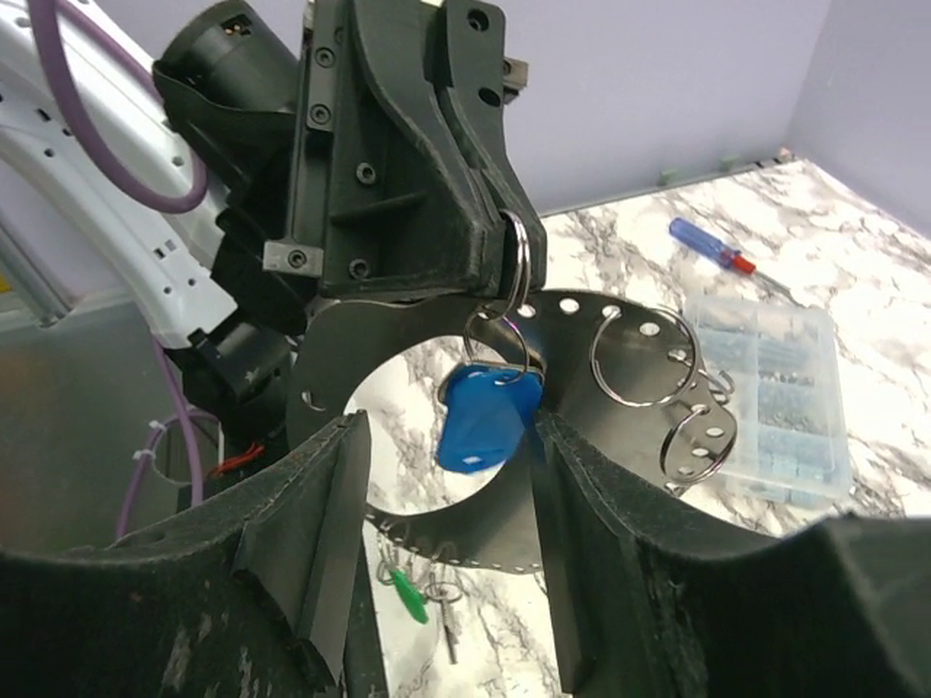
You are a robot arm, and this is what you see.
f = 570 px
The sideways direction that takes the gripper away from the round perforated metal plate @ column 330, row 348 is right.
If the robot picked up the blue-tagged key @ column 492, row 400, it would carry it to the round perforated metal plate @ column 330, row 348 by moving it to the left in the frame.
